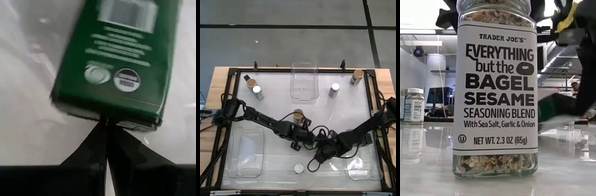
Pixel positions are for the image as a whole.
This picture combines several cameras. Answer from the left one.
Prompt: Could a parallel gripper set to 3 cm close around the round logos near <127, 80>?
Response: yes

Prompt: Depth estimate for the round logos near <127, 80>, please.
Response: About 9.6 cm from the camera.

